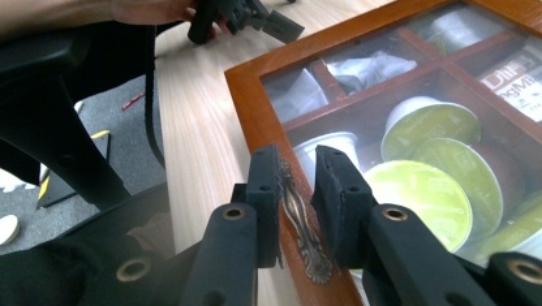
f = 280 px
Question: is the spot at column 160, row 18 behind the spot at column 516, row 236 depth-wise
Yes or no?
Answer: Yes

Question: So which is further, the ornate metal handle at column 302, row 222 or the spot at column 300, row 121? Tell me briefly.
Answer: That would be the spot at column 300, row 121.

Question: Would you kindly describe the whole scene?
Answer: A brown wooden box with clear panels in its lid sits on a light wood-grain table, with round green-topped pods and some packets visible inside. A black two-jawed gripper reaches toward the decorative handle at the front of the box, while a person's hand is near a black device at the top. To the left, part of a black chair and a grey carpeted floor can be seen.

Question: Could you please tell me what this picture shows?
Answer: A black gripper is positioned at the handle of a wooden box with a clear, divided lid, which holds green-lidded pods and packets on a light wood table.

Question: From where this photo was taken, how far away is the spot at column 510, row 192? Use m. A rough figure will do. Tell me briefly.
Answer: It's 0.12 metres away.

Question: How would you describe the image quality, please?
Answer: Fairly clear, but slightly soft and grainy

